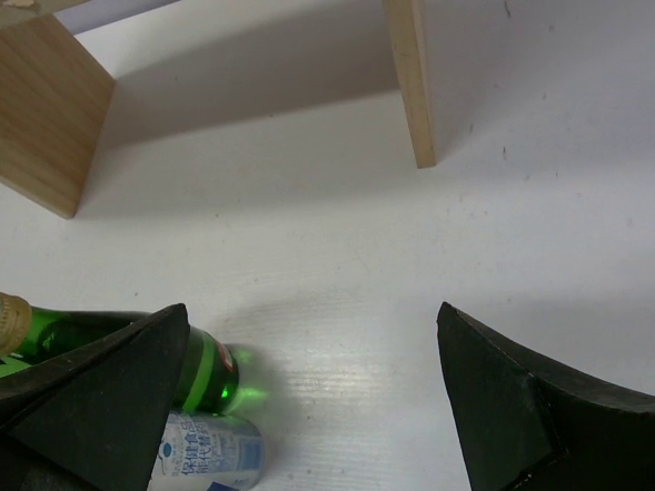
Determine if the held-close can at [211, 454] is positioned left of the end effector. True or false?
true
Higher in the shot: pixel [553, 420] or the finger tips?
the finger tips
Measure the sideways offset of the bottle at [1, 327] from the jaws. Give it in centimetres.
left 13.4 cm
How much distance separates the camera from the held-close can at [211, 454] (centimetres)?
approx. 24.5 cm
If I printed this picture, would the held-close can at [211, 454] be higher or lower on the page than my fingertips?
lower
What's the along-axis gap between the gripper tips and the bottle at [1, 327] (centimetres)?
approx. 1.5 cm
